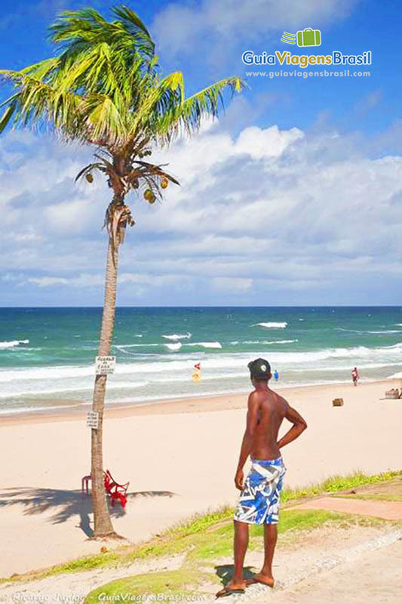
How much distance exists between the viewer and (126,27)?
10281 millimetres

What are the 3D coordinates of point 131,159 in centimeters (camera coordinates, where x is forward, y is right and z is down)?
(1059, -104, -214)

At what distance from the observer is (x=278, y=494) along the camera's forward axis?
18.2ft

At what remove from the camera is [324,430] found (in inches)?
889

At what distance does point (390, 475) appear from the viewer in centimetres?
1181

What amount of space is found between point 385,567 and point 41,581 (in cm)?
332

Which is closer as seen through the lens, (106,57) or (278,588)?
(278,588)

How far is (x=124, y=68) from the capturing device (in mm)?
10352

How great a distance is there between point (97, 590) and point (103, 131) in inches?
249

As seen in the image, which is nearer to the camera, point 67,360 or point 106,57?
point 106,57

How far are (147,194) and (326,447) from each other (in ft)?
36.8

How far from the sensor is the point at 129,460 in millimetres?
18438

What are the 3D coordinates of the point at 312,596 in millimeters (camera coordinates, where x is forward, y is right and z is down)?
(5465, 867, 2286)

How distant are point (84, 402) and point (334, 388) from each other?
13045mm

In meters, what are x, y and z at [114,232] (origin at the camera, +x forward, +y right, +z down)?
(10.51, -1.29, -1.04)

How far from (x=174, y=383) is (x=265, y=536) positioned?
115ft

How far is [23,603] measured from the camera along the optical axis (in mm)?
6102

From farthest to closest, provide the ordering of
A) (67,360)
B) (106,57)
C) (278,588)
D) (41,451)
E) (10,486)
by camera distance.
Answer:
(67,360)
(41,451)
(10,486)
(106,57)
(278,588)

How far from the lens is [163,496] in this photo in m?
13.9

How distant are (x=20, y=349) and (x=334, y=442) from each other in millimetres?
52382

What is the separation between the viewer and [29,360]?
55906 mm

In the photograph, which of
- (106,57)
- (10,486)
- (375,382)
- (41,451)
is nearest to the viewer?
(106,57)
